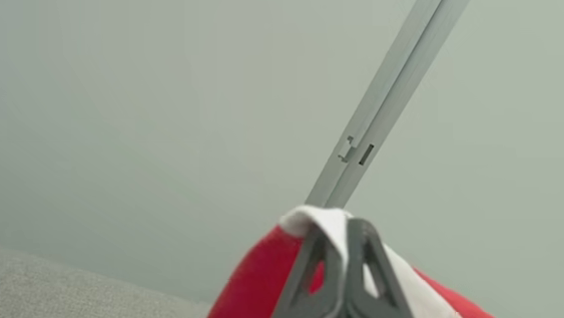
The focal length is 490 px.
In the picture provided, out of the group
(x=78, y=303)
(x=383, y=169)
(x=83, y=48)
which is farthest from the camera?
(x=383, y=169)

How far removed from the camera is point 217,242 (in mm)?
696

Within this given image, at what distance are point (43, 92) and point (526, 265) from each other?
787 millimetres

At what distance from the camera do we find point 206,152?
0.647 m

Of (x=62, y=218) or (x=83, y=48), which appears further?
(x=62, y=218)

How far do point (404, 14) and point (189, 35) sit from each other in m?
0.263

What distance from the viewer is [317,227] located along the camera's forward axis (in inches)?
3.74

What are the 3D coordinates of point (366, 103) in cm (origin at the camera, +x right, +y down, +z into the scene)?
(11.4, -7.3, 65.9)

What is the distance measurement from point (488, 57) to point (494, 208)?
0.245 metres

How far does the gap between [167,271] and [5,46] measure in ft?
1.115

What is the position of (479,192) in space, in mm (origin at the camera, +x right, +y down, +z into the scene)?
(313, 52, 751)

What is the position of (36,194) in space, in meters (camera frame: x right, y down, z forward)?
(-0.304, 0.045, 0.634)

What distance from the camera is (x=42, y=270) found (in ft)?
1.227

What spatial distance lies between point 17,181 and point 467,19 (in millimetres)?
607

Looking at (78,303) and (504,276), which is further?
(504,276)

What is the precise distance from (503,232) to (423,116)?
0.876 feet

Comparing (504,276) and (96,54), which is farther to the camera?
(504,276)

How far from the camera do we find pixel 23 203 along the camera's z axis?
0.634 metres

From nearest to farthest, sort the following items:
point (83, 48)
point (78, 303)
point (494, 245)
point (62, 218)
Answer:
1. point (78, 303)
2. point (83, 48)
3. point (62, 218)
4. point (494, 245)

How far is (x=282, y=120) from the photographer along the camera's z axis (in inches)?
25.43

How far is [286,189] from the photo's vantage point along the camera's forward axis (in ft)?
2.239

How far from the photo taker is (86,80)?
0.595 metres

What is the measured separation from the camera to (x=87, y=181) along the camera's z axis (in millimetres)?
636
